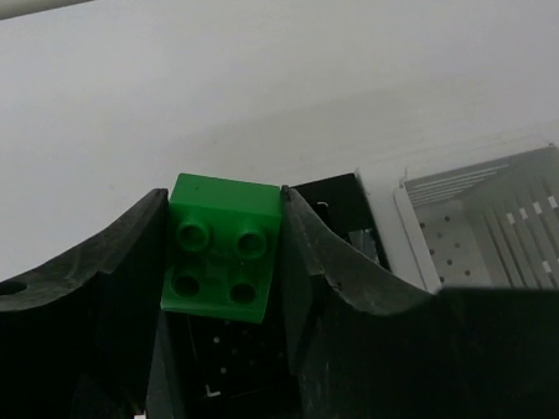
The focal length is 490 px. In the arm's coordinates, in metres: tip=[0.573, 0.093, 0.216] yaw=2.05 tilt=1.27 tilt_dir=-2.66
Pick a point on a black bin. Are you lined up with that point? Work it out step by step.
Black bin: pixel (243, 366)
Spot straight below the gripper: (222, 201)
Offset right in the picture ~ 0.004 m
Offset up in the picture ~ -0.048 m
Picture right, in the arm's axes = (cos(yaw), sin(yaw)) = (cos(2.05), sin(2.05)) = (-0.461, 0.887)
Picture up, in the arm's axes = (-sin(yaw), cos(yaw)) = (-0.887, -0.461)
Move = offset right * picture right + offset up * picture up = 0.004 * (-0.461, 0.887) + (-0.048) * (-0.887, -0.461) = (0.041, 0.026) m
New position = tip + move = (0.573, 0.093) + (0.041, 0.026) = (0.614, 0.119) m
Length of the move = sqrt(0.041**2 + 0.026**2) = 0.049 m
Lined up (within 0.02 m)? 0.049 >= 0.02, so no
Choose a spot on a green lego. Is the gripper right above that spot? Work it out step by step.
Green lego: pixel (221, 244)
Spot straight below the gripper: (222, 201)
Offset right in the picture ~ 0.000 m
Offset up in the picture ~ -0.015 m
Picture right, in the arm's axes = (cos(yaw), sin(yaw)) = (cos(2.05), sin(2.05)) = (-0.461, 0.887)
Picture up, in the arm's axes = (-sin(yaw), cos(yaw)) = (-0.887, -0.461)
Move = offset right * picture right + offset up * picture up = 0.000 * (-0.461, 0.887) + (-0.015) * (-0.887, -0.461) = (0.013, 0.007) m
New position = tip + move = (0.573, 0.093) + (0.013, 0.007) = (0.586, 0.100) m
Length of the move = sqrt(0.013**2 + 0.007**2) = 0.015 m
Lined up (within 0.02 m)? 0.015 < 0.02, so yes
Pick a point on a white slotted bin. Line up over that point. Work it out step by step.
White slotted bin: pixel (510, 223)
Spot straight below the gripper: (222, 201)
Offset right in the picture ~ 0.149 m
Offset up in the picture ~ 0.020 m (measured parallel to the ground, though from here the point appears below the landing spot)
Picture right, in the arm's axes = (cos(yaw), sin(yaw)) = (cos(2.05), sin(2.05)) = (-0.461, 0.887)
Picture up, in the arm's axes = (-sin(yaw), cos(yaw)) = (-0.887, -0.461)
Move = offset right * picture right + offset up * picture up = 0.149 * (-0.461, 0.887) + 0.020 * (-0.887, -0.461) = (-0.086, 0.123) m
New position = tip + move = (0.573, 0.093) + (-0.086, 0.123) = (0.487, 0.216) m
Length of the move = sqrt((-0.086)**2 + 0.123**2) = 0.150 m
Lined up before the move (within 0.02 m)? 0.150 >= 0.02, so no
